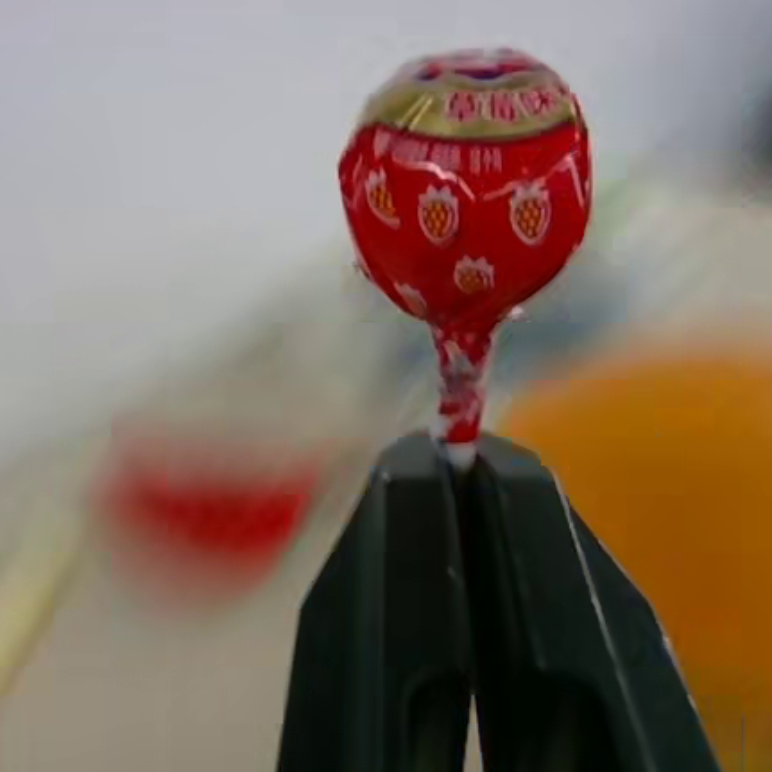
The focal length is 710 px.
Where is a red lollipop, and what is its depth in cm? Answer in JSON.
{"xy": [468, 183], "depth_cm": 7.5}
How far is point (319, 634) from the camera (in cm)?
6.3
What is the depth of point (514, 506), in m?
0.072
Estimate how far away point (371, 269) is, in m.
0.086
